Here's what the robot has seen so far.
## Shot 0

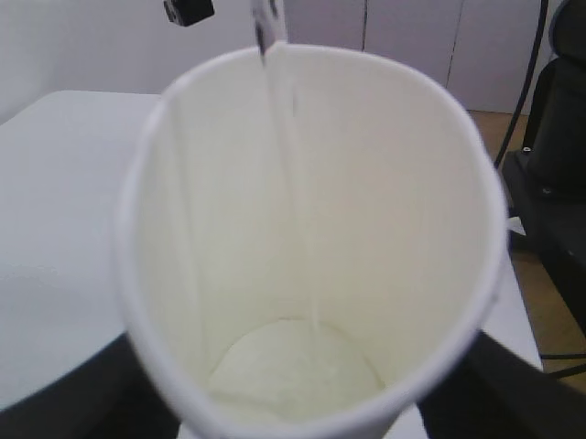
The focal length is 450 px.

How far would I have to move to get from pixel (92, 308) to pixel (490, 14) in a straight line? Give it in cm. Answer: 207.1 cm
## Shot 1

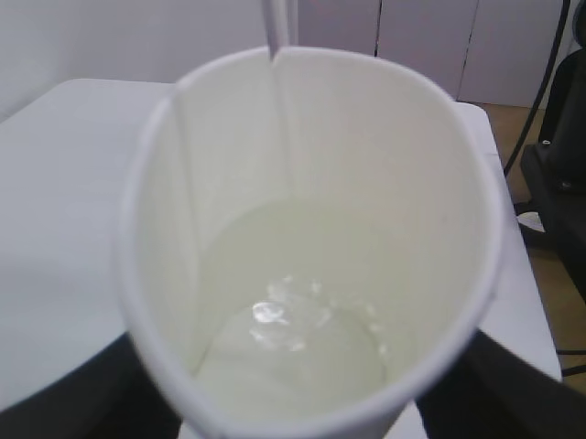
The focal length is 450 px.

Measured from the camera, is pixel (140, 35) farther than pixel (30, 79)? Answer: yep
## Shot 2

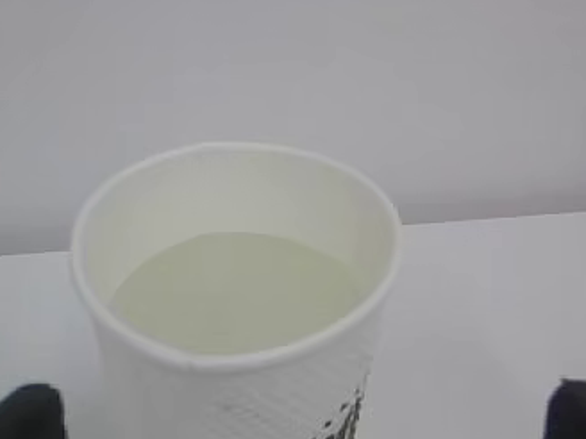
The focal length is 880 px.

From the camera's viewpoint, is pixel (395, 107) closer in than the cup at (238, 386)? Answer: nope
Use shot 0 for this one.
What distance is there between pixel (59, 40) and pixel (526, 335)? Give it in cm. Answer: 71.7 cm
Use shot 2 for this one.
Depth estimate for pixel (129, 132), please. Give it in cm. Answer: 38.8 cm
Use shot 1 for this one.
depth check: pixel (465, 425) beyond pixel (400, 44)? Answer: nope
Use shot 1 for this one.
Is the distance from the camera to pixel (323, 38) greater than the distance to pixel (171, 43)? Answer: yep
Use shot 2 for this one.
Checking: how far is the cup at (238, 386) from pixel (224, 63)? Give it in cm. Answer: 22.1 cm
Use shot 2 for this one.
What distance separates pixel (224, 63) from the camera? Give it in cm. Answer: 37.6 cm
